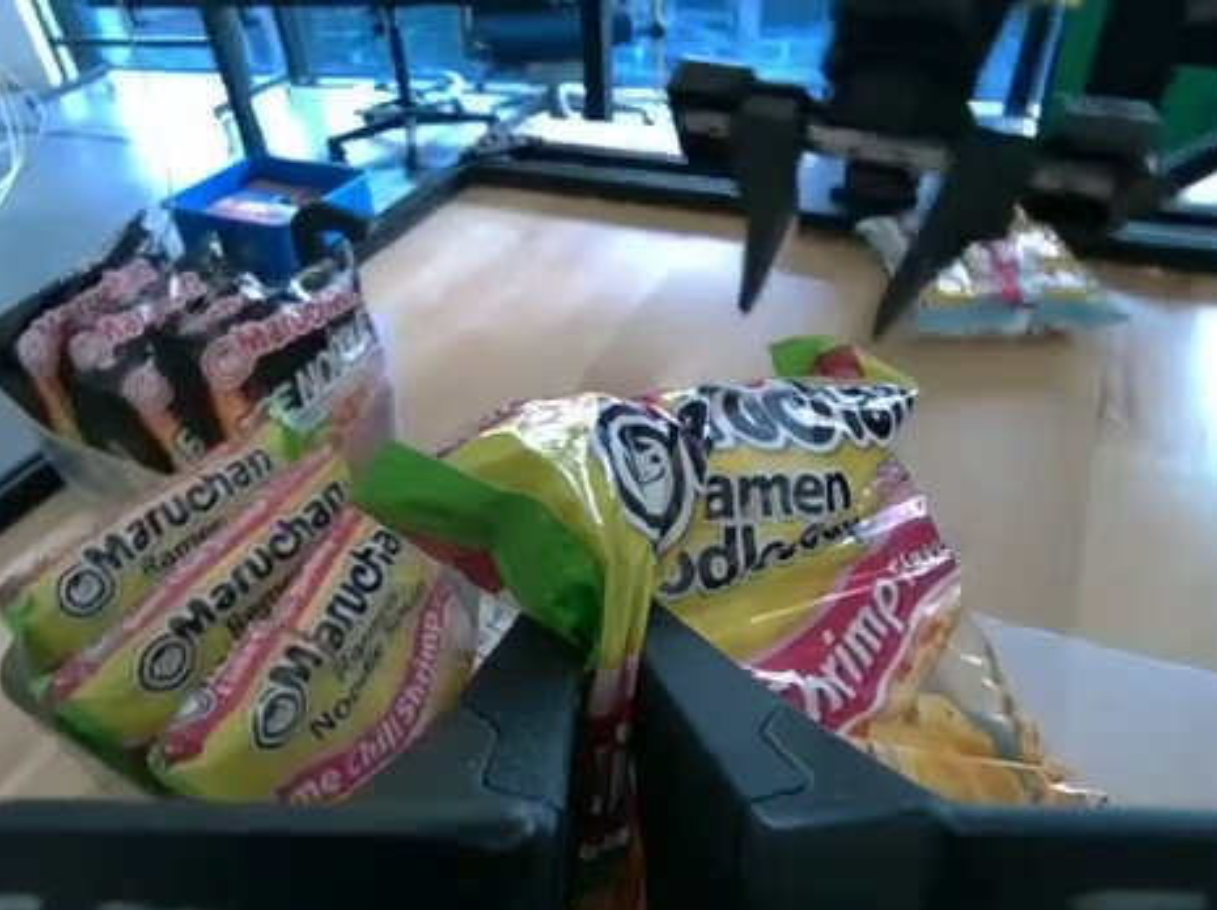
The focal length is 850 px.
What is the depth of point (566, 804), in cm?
6.5
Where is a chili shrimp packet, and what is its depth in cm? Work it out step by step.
Position in the image: (90, 579)
Endpoints: (13, 633), (288, 461)
Apparent span = sqrt((288 - 13)^2 + (633 - 461)^2) = 324 px
Real span: about 11.6 cm
Distance = focal length * real span / apparent span = 850 * 11.6 / 324 = 30.4 cm
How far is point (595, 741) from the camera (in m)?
0.087
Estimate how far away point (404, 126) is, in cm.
356.8
